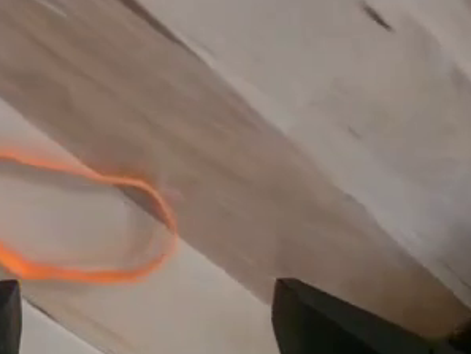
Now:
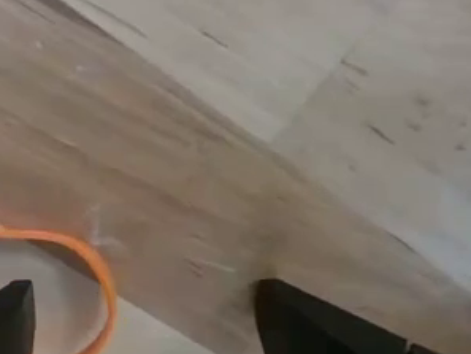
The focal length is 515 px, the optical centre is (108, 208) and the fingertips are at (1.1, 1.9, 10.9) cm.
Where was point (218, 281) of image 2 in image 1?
[240, 223]
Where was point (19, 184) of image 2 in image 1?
[115, 146]
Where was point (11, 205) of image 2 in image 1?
[107, 160]
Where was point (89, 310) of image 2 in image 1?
[145, 237]
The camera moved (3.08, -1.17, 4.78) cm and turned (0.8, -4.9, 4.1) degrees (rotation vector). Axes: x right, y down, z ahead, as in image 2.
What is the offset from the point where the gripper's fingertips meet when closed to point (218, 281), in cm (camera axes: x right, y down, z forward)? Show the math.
In image 1: (240, 223)
Lens distortion: small
With the camera's turn undone = (240, 223) rotated by (-0.8, 4.9, -4.1) degrees = (289, 219)
Disparity in x = 289 − 218 = 71 px
Pixels from centre = 289 − 108 = 181 px
Depth = (focal length × move right − pixels from centre × move ahead) ÷ disparity = (515 × 3.08 − 181 × 4.78) ÷ 71 = (1586.2 − 865.18) ÷ 71 = 721.02 ÷ 71 = 10.2 cm
Right of the camera = (x − centre x) × depth ÷ focal length = (218 − 108) × 10.2 ÷ 515 = 2.2 cm
Down from the camera = (y − centre y) × depth ÷ focal length = (281 − 208) × 10.2 ÷ 515 = 1.4 cm
Offset = (right, down, depth) − fingertips = (2.2, 1.4, 10.2) − (1.1, 1.9, 10.9) = (1.1, -0.5, -0.7) cm
Is that point where the fingertips would close? yes
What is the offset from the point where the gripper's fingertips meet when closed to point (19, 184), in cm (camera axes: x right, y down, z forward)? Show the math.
In image 1: (115, 146)
Lens distortion: small
With the camera's turn undone = (115, 146) rotated by (-0.8, 4.9, -4.1) degrees = (155, 151)
Disparity in x = 155 − 19 = 136 px
Pixels from centre = 155 − 108 = 47 px
Depth = (focal length × move right − pixels from centre × move ahead) ÷ disparity = (515 × 3.08 − 47 × 4.78) ÷ 136 = (1586.2 − 224.66) ÷ 136 = 1361.54 ÷ 136 = 10.0 cm
Right of the camera = (x − centre x) × depth ÷ focal length = (19 − 108) × 10.0 ÷ 515 = -1.7 cm
Down from the camera = (y − centre y) × depth ÷ focal length = (184 − 208) × 10.0 ÷ 515 = -0.5 cm
Offset = (right, down, depth) − fingertips = (-1.7, -0.5, 10.0) − (1.1, 1.9, 10.9) = (-2.8, -2.4, -0.9) cm
Is that point where the fingertips would close? no
